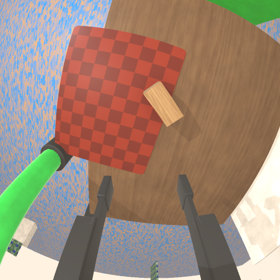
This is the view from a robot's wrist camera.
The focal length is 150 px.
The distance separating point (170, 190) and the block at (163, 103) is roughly 28.4cm.
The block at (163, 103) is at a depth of 28.0cm.
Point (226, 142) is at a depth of 37.1cm.
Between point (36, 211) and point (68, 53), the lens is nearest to point (68, 53).
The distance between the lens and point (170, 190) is 44.0cm.
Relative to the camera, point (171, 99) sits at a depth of 27.6cm.
